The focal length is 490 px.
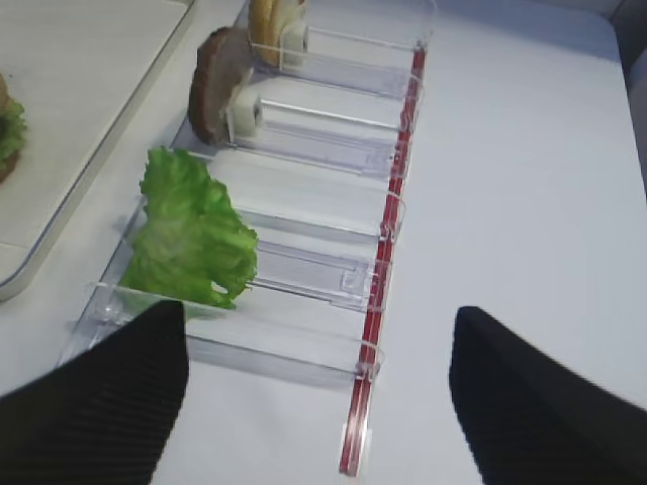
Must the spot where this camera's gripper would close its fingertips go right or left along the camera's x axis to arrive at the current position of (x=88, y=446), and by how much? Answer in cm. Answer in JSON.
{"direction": "left", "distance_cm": 3.5}

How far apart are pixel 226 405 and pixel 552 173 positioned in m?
0.314

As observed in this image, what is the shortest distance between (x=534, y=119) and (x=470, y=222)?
0.138m

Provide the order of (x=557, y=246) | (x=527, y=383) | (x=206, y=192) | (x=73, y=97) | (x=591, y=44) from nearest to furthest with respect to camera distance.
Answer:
(x=527, y=383)
(x=206, y=192)
(x=557, y=246)
(x=73, y=97)
(x=591, y=44)

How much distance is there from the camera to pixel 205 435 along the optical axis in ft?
0.941

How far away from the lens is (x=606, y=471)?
0.198ft

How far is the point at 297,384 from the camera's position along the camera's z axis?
12.03 inches

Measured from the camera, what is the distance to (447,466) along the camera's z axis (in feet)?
0.936

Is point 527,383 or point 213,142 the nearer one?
point 527,383

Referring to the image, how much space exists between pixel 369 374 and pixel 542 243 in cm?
17.1

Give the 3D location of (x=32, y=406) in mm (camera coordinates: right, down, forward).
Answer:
(-42, 26, 71)

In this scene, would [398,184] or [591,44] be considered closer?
[398,184]

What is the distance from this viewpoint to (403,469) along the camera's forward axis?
0.283m

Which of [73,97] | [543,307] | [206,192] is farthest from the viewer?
[73,97]

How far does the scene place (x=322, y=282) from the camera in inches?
13.61

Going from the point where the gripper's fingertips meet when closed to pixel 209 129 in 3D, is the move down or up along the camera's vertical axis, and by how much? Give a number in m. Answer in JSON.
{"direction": "up", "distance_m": 0.095}

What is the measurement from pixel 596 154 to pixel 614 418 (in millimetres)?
416

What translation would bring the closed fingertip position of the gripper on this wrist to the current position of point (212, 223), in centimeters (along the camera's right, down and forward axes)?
(-6.4, -2.7, 15.9)

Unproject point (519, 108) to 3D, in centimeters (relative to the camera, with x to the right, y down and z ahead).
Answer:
(17.7, -10.9, 45.6)

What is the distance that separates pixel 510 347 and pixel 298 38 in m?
0.383

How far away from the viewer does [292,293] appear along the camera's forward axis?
1.113 ft

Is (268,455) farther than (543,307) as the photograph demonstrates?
No

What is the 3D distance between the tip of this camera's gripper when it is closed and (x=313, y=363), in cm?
20.1

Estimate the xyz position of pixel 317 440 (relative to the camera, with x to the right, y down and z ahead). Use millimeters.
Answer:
(-5, 124, 289)

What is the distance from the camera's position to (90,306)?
323 millimetres

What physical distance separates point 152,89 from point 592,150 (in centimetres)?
39.0

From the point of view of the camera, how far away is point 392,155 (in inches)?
16.33
